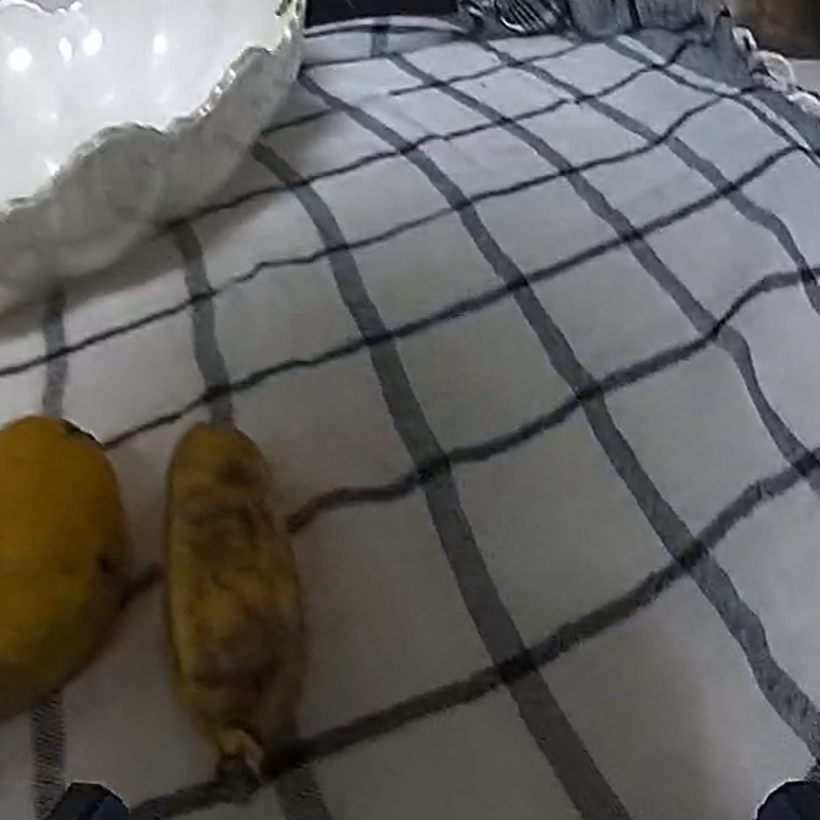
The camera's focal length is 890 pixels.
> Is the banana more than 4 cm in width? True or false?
False.
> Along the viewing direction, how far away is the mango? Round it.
Roughly 18 cm.
